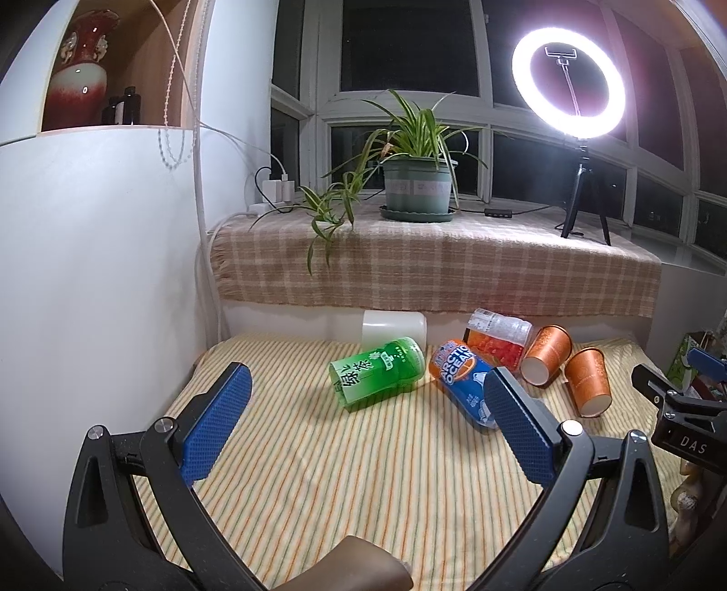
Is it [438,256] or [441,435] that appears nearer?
[441,435]

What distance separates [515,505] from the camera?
18.5 centimetres

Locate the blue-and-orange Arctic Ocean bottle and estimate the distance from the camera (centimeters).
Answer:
[459, 378], 31.9 centimeters

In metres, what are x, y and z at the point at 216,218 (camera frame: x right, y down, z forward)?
(-0.300, -0.142, 0.495)

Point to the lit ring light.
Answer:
(567, 81)

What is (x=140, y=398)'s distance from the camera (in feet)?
0.990

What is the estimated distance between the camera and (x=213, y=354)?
443mm

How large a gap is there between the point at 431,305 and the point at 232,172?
49.7 cm

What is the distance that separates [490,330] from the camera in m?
0.381

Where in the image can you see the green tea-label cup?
(377, 372)

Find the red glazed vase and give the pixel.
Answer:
[79, 72]

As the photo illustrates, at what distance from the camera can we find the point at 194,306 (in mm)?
457

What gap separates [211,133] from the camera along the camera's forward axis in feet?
1.402

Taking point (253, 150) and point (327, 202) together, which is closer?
point (327, 202)

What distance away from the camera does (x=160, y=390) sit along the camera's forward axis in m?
0.349

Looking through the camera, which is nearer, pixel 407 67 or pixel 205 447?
pixel 205 447

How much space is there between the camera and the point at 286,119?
0.939m

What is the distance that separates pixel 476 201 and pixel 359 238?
882 mm

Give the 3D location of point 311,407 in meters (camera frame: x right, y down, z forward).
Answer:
(-0.071, 0.157, 0.341)

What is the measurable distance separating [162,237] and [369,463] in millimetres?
442

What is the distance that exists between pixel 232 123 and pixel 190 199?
215mm
